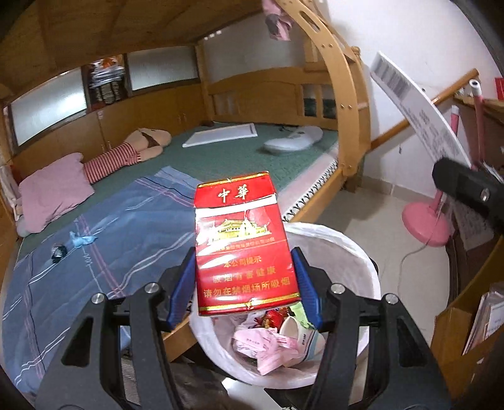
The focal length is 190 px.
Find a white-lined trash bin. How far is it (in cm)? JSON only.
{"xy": [362, 262], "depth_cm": 25.4}
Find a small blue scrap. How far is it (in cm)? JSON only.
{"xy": [80, 240], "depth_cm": 45.7}
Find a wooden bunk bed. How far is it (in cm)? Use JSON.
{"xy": [346, 104], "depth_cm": 59.9}
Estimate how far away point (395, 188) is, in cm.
103.9
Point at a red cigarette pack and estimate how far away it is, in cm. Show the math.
Pixel: (243, 243)
Endpoints: (196, 253), (286, 237)
Size in pixels = sqrt((286 - 196)^2 + (253 - 237)^2) = 91 px
Actual size ≈ 5.4 cm
Depth = focal length * actual size / size in pixels = 190 * 5.4 / 91 = 11.3 cm
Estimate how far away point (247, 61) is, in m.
1.322
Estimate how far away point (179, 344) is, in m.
0.302
